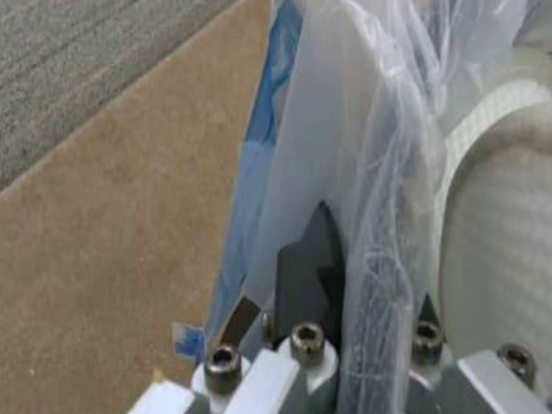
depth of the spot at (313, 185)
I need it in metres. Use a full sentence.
The spot at (313, 185) has a depth from the camera of 0.135 metres.
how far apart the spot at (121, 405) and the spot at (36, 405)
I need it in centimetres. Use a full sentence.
distance from the spot at (121, 405) to the spot at (36, 405) is roughly 8.1 centimetres
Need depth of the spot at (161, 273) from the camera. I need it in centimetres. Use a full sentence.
The spot at (161, 273) lies at roughly 54.2 centimetres from the camera.
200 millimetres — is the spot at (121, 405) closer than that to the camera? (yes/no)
no
